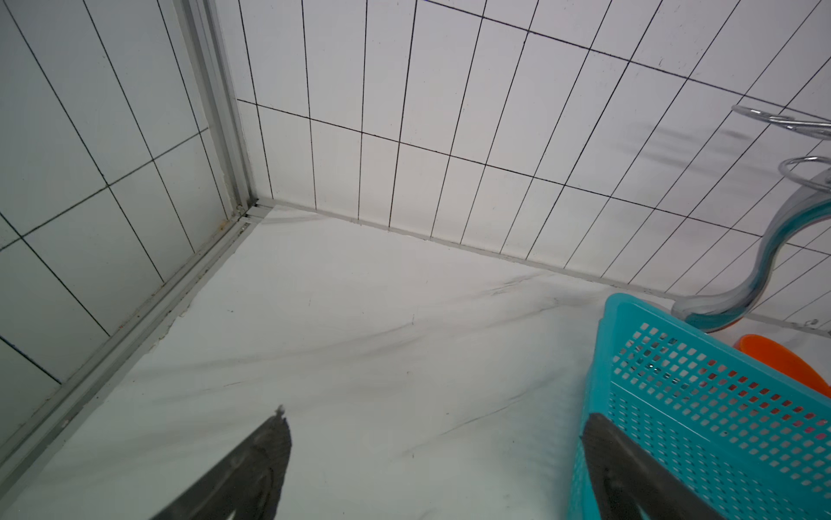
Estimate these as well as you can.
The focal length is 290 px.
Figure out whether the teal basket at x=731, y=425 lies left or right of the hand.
Right
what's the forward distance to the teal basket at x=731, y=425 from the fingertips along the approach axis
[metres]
Around 0.152 metres
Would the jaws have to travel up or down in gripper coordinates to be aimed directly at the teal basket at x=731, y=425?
Down
